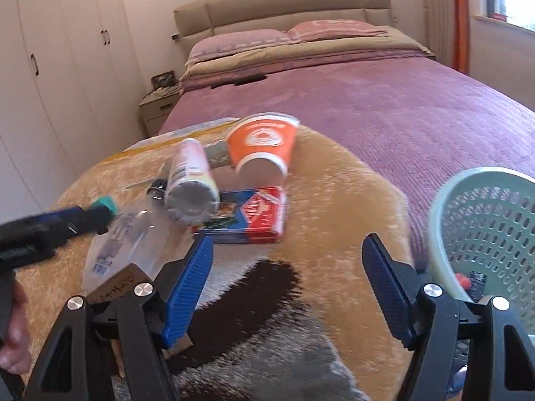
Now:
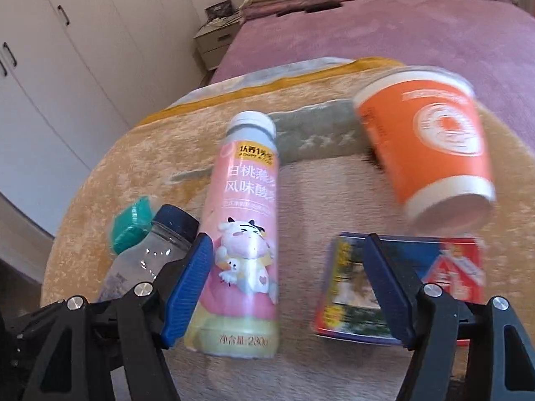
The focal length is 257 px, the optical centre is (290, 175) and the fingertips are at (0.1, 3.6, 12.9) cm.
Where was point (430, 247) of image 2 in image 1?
[250, 192]
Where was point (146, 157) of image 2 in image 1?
[108, 178]
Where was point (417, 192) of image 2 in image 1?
[238, 164]
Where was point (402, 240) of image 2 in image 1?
[236, 191]
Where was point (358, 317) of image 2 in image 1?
[210, 222]
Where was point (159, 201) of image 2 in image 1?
[117, 198]
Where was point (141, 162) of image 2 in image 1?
[104, 181]
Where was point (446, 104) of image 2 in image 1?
[266, 128]
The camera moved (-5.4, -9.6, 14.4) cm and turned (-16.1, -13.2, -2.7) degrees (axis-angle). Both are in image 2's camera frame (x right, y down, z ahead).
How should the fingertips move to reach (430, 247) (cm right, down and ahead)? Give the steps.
Match in image 1: (250, 192)
Lens distortion: too large to triangulate
Depth ≈ 11.7 cm
Right of the camera ≈ 7.4 cm
Down from the camera ≈ 3.8 cm
From the fingertips = (right, down, depth) − fingertips = (7.4, 3.8, 11.7) − (0.1, 3.6, 12.9) = (7.3, 0.2, -1.2) cm
Between the fingers? no
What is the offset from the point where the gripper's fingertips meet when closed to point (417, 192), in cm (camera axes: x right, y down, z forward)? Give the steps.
Match in image 1: (238, 164)
Lens distortion: too large to triangulate
Depth ≈ 11.5 cm
Right of the camera ≈ 6.2 cm
Down from the camera ≈ 0.8 cm
From the fingertips = (right, down, depth) − fingertips = (6.2, 0.8, 11.5) − (0.1, 3.6, 12.9) = (6.1, -2.8, -1.4) cm
Between the fingers? no
